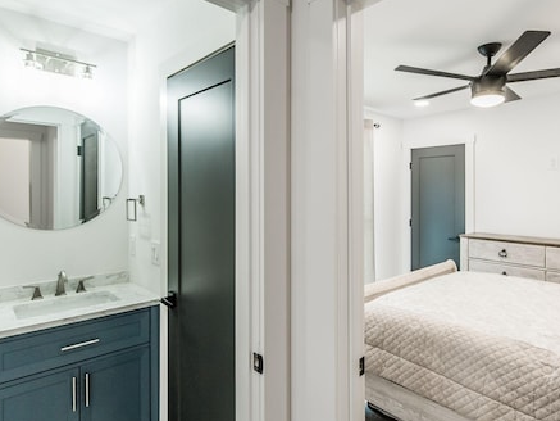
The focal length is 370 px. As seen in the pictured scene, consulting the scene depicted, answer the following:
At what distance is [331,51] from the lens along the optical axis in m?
1.10

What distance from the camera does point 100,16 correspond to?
225cm

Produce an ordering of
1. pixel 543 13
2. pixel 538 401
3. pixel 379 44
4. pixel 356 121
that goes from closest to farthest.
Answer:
pixel 356 121 < pixel 538 401 < pixel 543 13 < pixel 379 44

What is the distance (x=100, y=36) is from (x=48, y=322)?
1.76 meters

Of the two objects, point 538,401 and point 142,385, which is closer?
point 538,401

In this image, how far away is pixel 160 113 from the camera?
208 cm

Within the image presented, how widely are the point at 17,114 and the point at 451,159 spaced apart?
14.2ft

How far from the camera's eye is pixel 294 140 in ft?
4.11

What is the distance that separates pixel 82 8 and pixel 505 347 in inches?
113

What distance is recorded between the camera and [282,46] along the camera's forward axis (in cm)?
121

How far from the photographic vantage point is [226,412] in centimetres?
156

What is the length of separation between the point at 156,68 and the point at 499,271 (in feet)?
12.3

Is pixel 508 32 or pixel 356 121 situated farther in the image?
pixel 508 32

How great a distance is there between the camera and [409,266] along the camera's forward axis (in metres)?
5.11

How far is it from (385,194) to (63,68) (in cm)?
375

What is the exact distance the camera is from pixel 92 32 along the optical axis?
241cm

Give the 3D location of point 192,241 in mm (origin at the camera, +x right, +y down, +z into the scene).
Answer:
(-405, 146, 1798)

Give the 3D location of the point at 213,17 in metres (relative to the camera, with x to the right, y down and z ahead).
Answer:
(-0.29, -0.86, 1.66)

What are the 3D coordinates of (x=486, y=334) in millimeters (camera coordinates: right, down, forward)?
(1050, 626, 1862)

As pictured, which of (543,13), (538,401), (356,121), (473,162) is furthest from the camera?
(473,162)

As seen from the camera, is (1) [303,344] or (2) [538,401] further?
(2) [538,401]

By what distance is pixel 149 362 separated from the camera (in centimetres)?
210

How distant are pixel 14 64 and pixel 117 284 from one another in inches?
56.0
